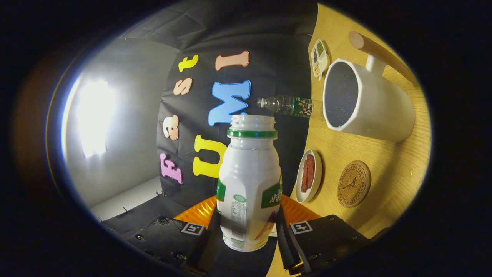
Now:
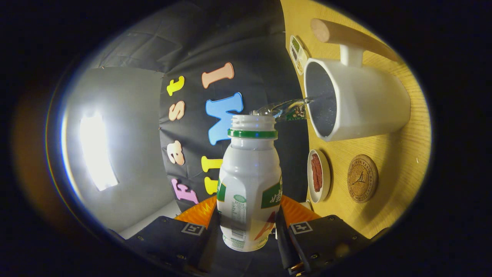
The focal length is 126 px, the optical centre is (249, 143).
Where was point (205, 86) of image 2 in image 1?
[217, 68]
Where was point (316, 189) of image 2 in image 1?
[303, 189]
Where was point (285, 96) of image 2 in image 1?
[292, 93]
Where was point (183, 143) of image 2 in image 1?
[181, 119]
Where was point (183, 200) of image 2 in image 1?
[167, 177]
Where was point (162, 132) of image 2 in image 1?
[162, 105]
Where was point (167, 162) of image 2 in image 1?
[160, 135]
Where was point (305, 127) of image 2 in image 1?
[306, 127]
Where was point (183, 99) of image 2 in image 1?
[192, 77]
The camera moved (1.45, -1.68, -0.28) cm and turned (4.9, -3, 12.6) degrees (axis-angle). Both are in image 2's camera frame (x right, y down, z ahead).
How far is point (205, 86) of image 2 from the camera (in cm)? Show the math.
Match in image 1: (217, 68)
Lens distortion: too large to triangulate
Estimated depth: about 78.6 cm
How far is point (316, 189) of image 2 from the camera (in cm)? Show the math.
Match in image 1: (303, 189)
Lens distortion: too large to triangulate
Estimated depth: about 36.6 cm
